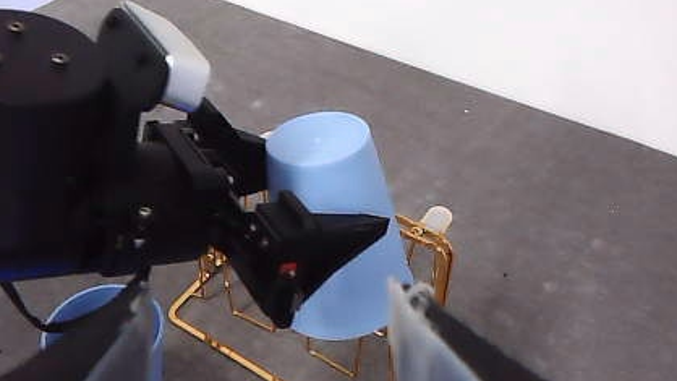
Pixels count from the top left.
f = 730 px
**Question:** Relative to the TCP, is the blue cup located at (73, 305) off to the right?
**Answer:** Nope.

**Question:** How far does the hand need to go straight ahead to be even with the blue cup located at (73, 305), in inches? Leave out the unit.
**Answer:** 13.3

**Question:** Per the end effector's camera, does it need to go up or down to point at the blue cup located at (73, 305)?
**Answer:** down

